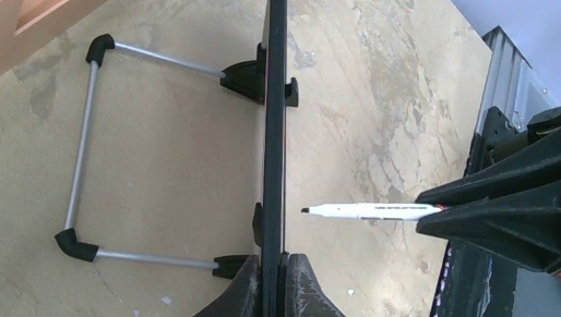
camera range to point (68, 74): 330 millimetres
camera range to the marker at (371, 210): 272 millimetres
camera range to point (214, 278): 332 millimetres
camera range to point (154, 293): 305 millimetres
